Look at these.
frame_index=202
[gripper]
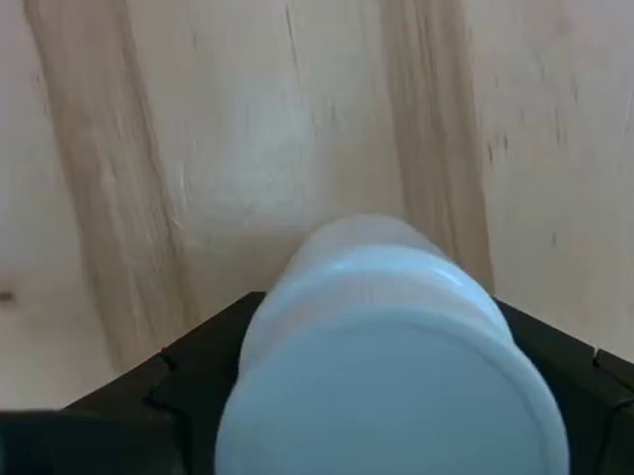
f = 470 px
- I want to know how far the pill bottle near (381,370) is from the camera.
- 0.057 meters
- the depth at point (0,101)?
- 0.115 meters
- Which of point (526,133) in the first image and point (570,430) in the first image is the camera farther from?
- Point (526,133) in the first image
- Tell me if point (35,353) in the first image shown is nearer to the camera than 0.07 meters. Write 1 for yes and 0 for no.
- 0
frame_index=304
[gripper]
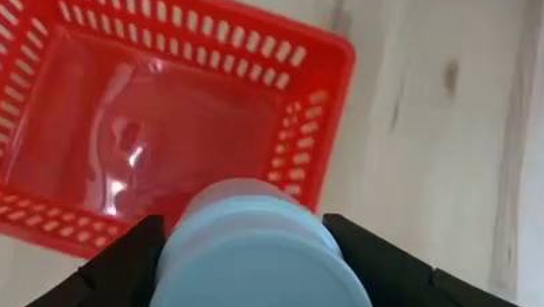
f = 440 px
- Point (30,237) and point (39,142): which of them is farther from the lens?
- Point (39,142)
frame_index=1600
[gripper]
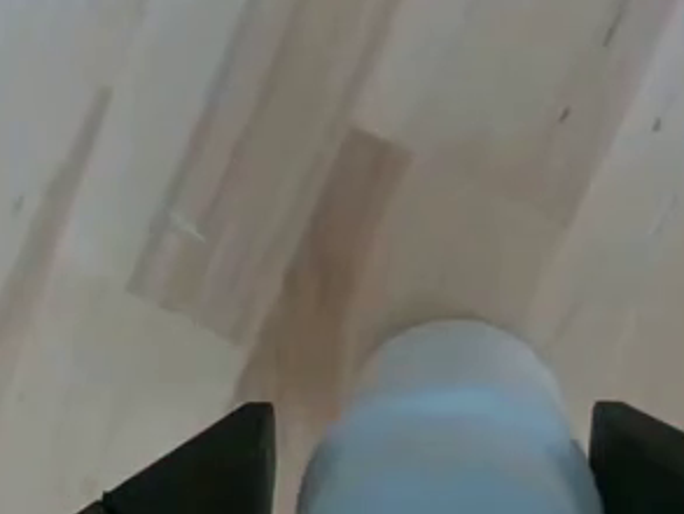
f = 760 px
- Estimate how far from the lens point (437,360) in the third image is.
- 0.109 meters
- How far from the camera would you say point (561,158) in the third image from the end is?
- 0.109 meters
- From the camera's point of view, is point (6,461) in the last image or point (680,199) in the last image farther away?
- Point (6,461) in the last image
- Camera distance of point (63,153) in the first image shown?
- 0.116 meters
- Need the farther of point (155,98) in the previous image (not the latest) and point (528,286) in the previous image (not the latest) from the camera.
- Point (528,286) in the previous image (not the latest)
